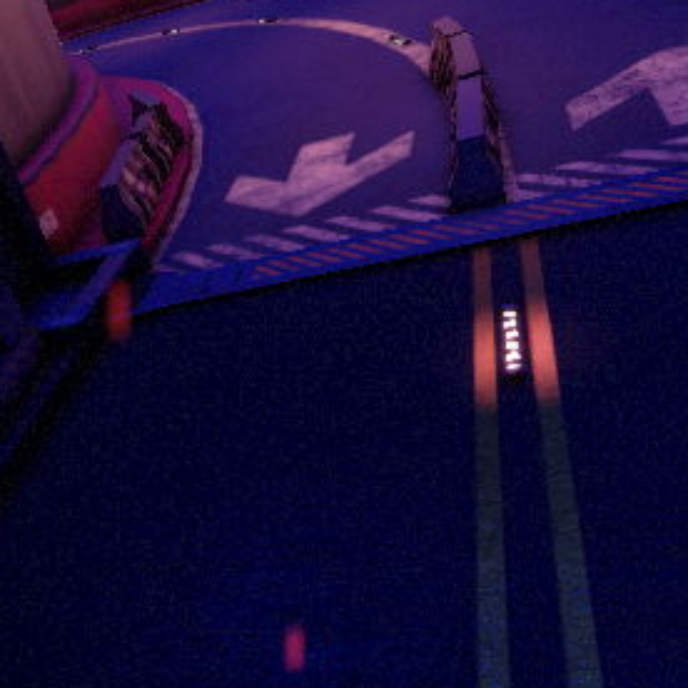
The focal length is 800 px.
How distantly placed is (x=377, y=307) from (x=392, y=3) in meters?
17.3

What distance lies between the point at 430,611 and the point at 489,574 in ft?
1.57

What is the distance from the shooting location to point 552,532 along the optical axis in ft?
17.9

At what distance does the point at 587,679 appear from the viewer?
440 centimetres

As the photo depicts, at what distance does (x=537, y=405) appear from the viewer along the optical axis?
6741 mm

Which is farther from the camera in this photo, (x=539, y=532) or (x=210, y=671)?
(x=539, y=532)

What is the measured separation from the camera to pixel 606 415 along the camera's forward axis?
6434 millimetres

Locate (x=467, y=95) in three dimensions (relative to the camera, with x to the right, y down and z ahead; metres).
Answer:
(1.46, -3.02, 11.47)

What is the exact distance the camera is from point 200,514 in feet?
21.1

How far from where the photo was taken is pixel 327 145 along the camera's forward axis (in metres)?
14.5

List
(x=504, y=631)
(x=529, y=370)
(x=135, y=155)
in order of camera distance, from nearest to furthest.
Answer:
1. (x=504, y=631)
2. (x=529, y=370)
3. (x=135, y=155)

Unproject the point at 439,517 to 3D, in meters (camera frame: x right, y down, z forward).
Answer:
(0.67, 1.28, 5.81)

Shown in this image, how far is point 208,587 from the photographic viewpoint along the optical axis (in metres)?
5.65

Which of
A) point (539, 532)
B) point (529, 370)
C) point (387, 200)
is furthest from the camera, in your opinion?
point (387, 200)

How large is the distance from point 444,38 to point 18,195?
298 inches

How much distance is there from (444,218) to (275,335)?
2705mm

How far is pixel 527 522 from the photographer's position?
18.3 feet

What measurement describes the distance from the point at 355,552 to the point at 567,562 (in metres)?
1.41

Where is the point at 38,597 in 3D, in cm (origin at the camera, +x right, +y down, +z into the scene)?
(-248, 204, 594)

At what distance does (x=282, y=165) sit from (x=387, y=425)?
8.27 meters

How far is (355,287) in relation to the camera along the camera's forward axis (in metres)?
9.46

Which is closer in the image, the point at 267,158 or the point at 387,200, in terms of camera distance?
the point at 387,200

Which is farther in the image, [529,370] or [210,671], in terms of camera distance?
[529,370]
